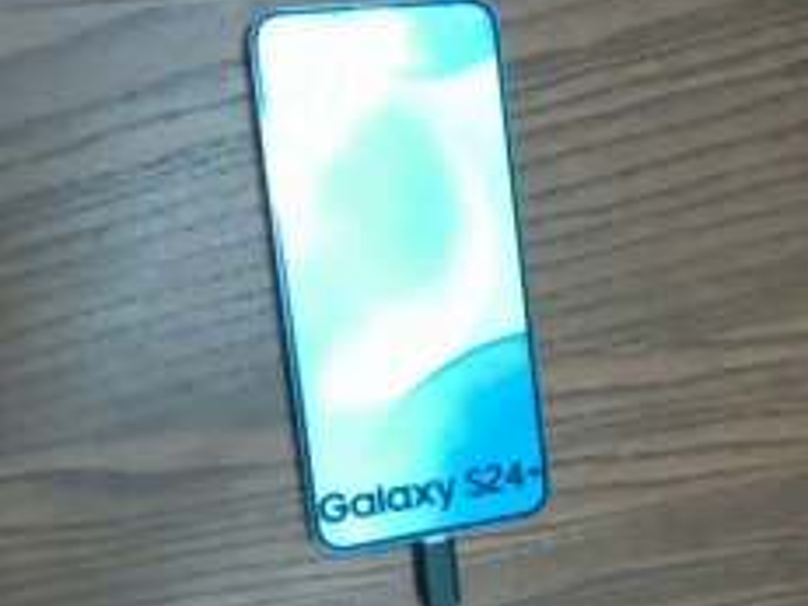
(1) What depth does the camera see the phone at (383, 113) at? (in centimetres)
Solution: Maybe 33.2 centimetres.
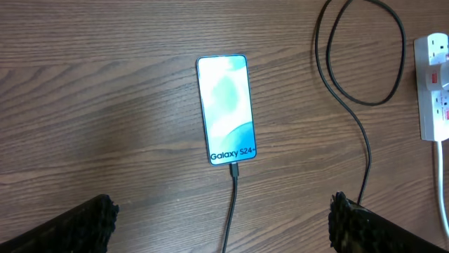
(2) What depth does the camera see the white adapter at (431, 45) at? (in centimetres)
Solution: Maybe 42.2 centimetres.
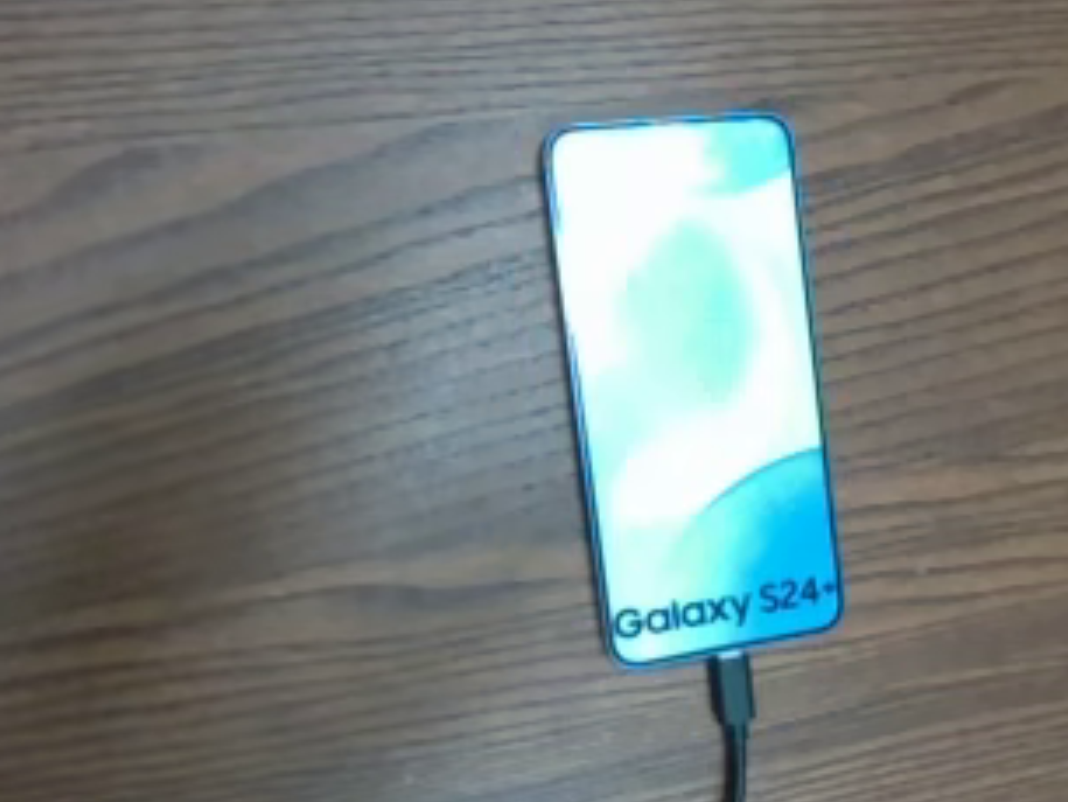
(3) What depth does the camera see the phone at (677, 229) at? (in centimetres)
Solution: Maybe 33.2 centimetres.
